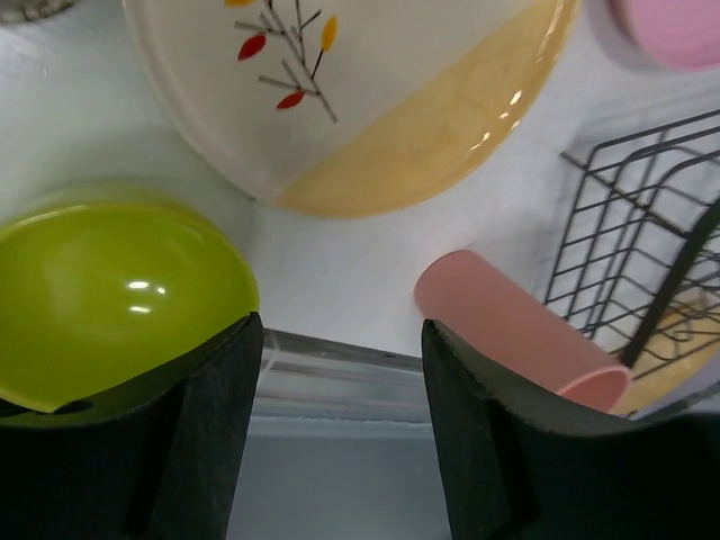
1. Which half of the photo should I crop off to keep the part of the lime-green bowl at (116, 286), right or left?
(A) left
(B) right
B
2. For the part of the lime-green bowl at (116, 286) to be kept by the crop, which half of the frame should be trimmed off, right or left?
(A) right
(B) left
A
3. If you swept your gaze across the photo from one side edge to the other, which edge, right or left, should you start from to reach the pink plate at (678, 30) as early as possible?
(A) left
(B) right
B
